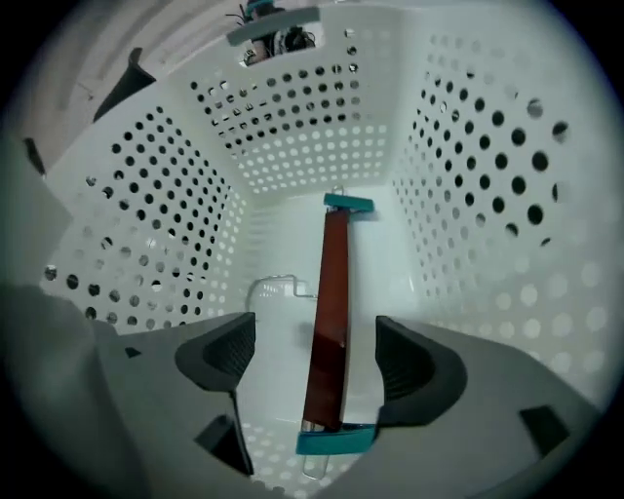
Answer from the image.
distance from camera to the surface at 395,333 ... 0.06 m
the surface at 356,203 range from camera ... 0.18 m
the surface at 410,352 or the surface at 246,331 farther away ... the surface at 246,331
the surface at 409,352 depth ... 0.05 m
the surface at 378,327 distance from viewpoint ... 0.07 m
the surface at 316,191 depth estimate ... 0.23 m
